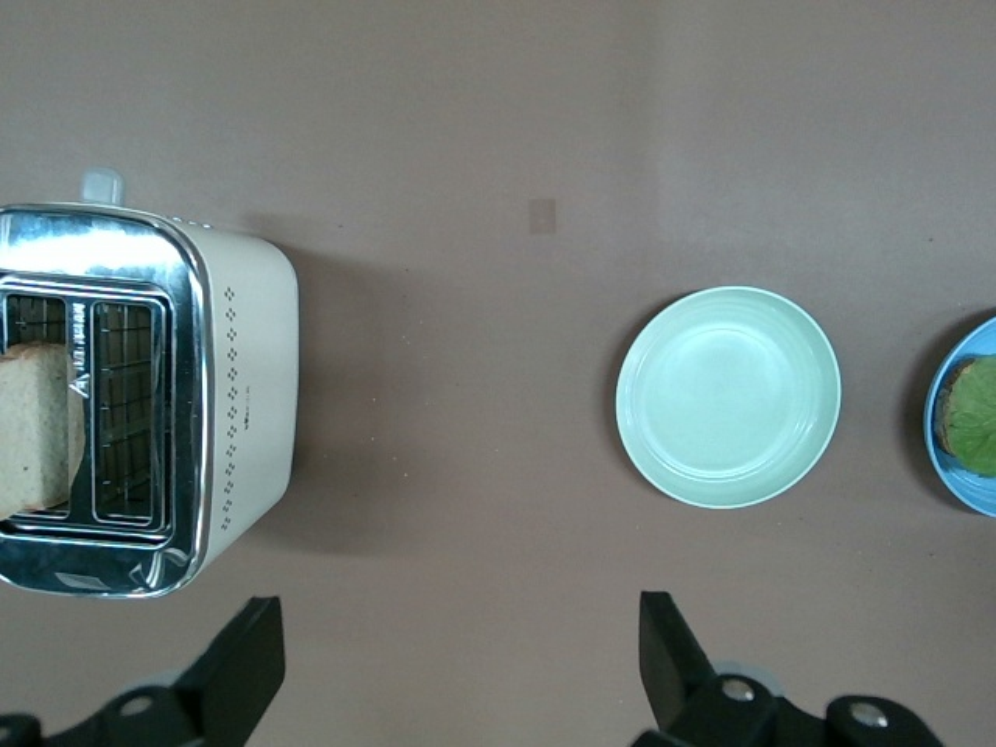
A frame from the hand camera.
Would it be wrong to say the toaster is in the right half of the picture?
yes
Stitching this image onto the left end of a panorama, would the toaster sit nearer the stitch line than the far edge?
no
